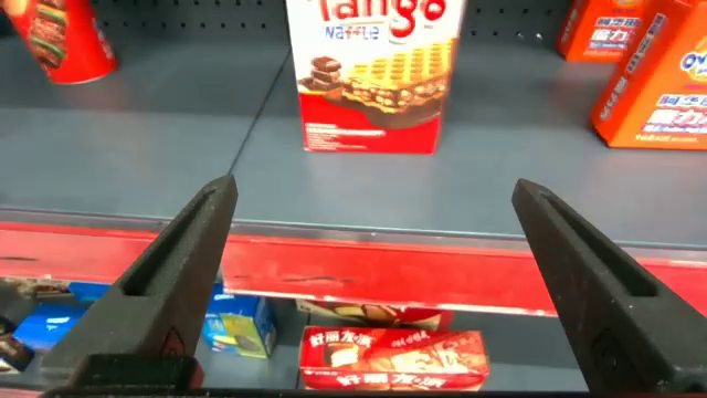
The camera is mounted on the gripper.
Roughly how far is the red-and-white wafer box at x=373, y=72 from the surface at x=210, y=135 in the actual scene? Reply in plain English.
Around 15.0 centimeters.
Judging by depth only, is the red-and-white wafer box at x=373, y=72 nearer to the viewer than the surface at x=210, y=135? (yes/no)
Yes
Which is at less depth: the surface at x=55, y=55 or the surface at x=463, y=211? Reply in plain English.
Looks like the surface at x=463, y=211.
